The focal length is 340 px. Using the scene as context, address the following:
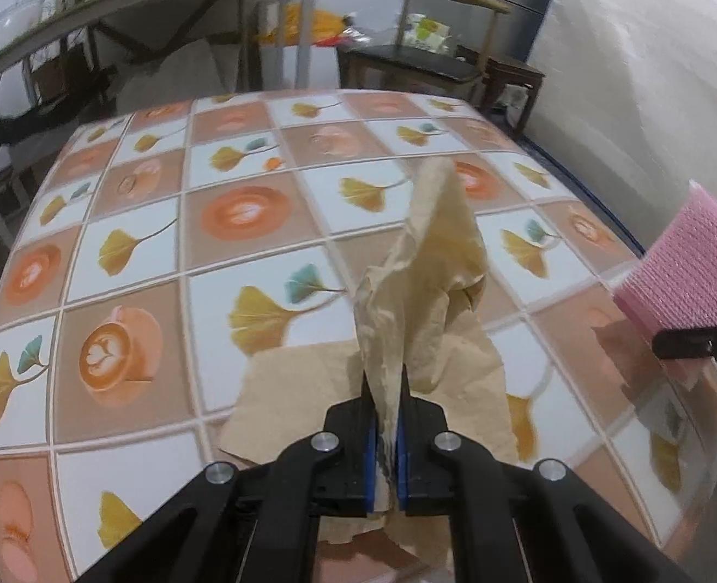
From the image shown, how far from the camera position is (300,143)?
0.311 m

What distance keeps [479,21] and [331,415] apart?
1.949 m

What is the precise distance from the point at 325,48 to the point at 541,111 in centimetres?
114.7

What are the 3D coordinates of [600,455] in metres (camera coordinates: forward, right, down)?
(0.139, 0.137, 0.094)

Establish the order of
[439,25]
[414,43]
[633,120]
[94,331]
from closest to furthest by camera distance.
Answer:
[94,331] < [633,120] < [439,25] < [414,43]

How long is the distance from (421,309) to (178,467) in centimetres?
13.4

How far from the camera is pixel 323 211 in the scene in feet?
0.798

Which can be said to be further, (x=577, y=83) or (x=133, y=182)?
(x=577, y=83)

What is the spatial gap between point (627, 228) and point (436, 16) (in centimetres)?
150.8

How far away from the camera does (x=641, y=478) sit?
12.6 centimetres

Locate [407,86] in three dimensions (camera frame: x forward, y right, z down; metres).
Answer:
(1.154, 0.184, -0.817)

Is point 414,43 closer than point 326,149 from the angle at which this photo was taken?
No

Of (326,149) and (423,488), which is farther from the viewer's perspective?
(326,149)

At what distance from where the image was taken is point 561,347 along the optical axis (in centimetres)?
18.5

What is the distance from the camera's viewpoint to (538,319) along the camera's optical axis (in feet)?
0.649

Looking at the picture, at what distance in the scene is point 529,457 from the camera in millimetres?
141

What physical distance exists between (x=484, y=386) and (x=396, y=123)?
0.333 meters

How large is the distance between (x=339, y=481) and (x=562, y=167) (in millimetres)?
1778

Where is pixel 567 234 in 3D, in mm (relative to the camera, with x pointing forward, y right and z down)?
(262, 189, -53)

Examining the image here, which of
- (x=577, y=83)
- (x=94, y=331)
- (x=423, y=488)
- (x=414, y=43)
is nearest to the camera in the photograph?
(x=423, y=488)

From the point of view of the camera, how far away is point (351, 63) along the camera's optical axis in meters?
0.983

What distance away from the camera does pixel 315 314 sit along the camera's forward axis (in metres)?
0.186

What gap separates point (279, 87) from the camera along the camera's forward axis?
135.4cm
